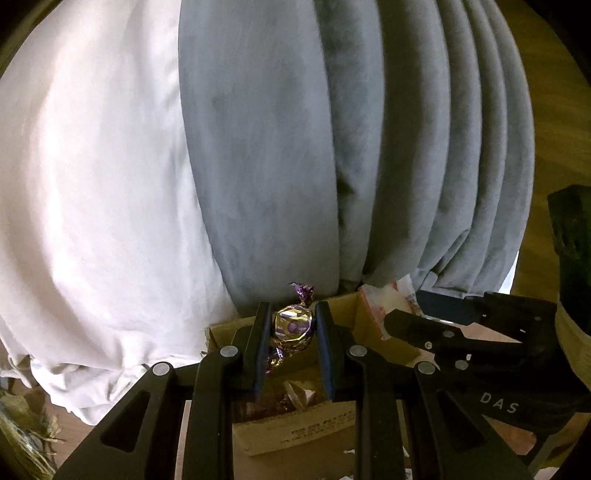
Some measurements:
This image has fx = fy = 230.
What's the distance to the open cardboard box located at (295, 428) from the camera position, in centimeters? It's 18.6 centimeters away.
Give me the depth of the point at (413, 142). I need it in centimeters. Its depth is about 23.1 centimeters.
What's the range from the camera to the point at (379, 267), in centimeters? The camera is 32.2 centimeters from the point at (379, 267).
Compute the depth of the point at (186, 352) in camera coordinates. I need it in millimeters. About 291 millimeters.
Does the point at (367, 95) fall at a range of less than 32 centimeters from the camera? yes
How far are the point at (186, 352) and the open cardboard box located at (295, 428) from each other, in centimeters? About 19.6 centimeters.
